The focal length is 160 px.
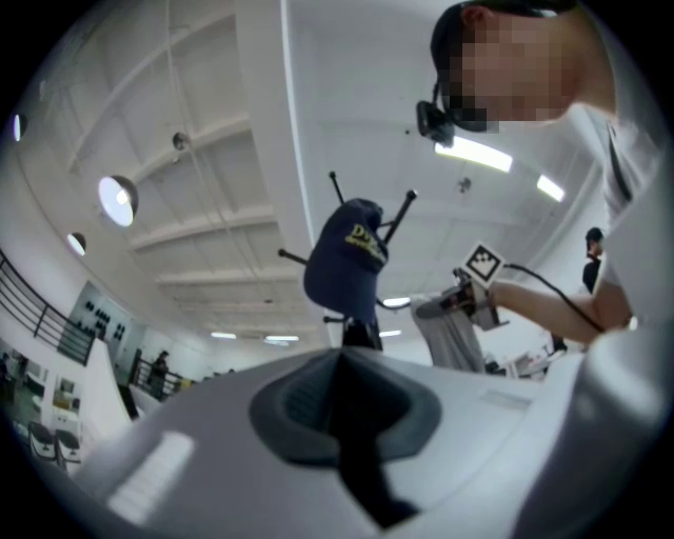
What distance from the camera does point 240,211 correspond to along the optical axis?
2513mm

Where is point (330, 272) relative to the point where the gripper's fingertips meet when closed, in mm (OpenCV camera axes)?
(-18, -50, 102)

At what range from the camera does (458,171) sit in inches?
79.62

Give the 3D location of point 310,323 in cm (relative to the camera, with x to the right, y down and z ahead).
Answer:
(-95.8, 186.5, 527.5)

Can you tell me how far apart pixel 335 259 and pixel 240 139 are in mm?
2667

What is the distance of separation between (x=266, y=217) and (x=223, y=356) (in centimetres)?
585.0

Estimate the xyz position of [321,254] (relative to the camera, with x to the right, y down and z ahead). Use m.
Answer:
(-0.024, -0.023, 0.233)

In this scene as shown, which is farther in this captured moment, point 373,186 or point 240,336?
point 240,336

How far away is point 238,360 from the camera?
4.94 meters

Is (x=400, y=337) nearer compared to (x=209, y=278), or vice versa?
(x=209, y=278)

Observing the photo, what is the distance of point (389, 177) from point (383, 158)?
31.5cm

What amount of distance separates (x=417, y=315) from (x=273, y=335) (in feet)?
19.57

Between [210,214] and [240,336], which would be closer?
[210,214]

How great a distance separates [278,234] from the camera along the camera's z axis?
291.5 centimetres

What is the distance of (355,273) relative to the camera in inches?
8.52

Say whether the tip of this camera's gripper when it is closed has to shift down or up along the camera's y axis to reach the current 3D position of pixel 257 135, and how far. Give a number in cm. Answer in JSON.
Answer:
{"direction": "up", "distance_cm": 70.7}

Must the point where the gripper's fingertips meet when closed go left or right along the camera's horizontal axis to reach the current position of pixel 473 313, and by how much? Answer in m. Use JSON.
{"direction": "right", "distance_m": 0.246}

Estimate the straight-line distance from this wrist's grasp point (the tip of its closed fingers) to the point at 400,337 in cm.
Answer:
649.5

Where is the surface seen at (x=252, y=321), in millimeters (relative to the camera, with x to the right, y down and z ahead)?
(-2980, 1807, 4998)

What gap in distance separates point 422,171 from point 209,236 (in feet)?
13.70

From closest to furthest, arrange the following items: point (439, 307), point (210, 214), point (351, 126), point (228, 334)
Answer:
point (439, 307), point (351, 126), point (210, 214), point (228, 334)

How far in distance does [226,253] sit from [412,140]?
13.342 ft

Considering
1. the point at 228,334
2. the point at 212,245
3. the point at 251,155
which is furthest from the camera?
the point at 228,334

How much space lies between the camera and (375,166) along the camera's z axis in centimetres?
208.4

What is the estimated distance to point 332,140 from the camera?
5.860 ft

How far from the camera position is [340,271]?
0.21m

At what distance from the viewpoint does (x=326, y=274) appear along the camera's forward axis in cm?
21.1
